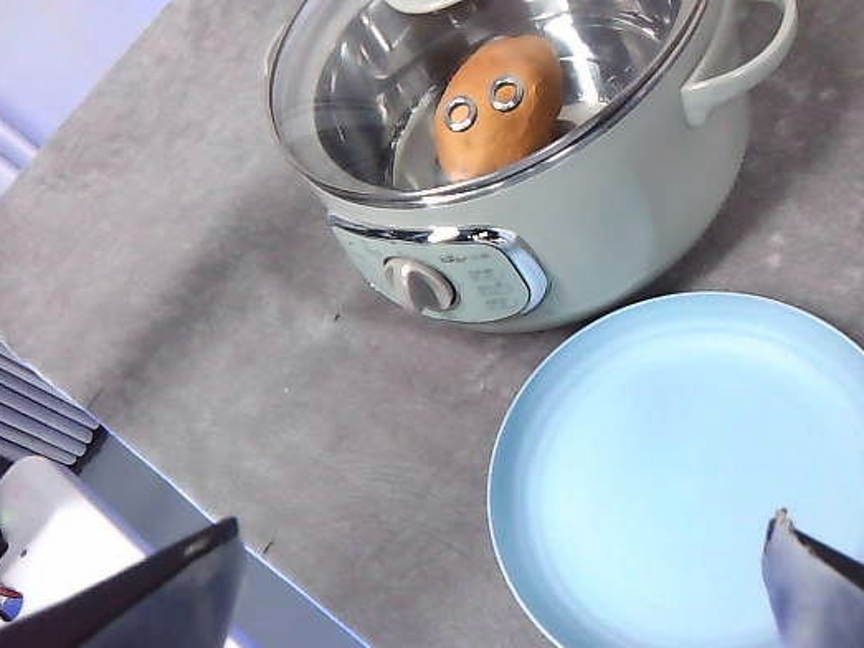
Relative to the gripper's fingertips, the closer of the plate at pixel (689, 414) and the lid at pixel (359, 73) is the plate.
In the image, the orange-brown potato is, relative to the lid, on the right.
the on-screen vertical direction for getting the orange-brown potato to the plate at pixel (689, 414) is down
